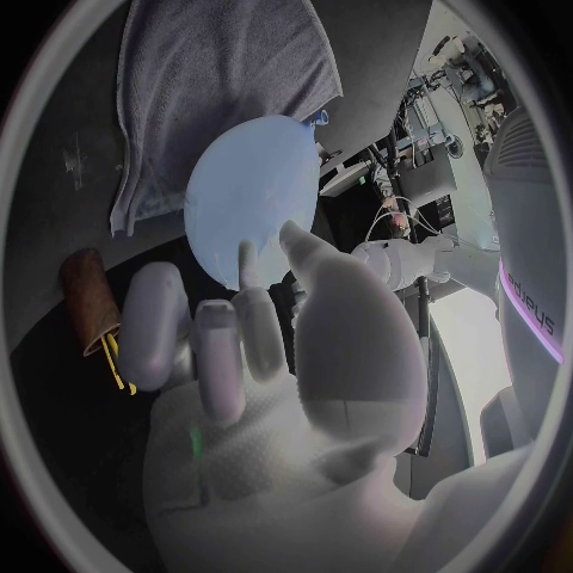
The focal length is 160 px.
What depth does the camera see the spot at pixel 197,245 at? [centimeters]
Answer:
The spot at pixel 197,245 sits about 15.8 centimeters away.
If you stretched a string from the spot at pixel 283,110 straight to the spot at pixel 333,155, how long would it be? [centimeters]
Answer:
Best guess: 34.6 centimeters.
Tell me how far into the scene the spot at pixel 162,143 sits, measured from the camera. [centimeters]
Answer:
Approximately 12.4 centimeters.
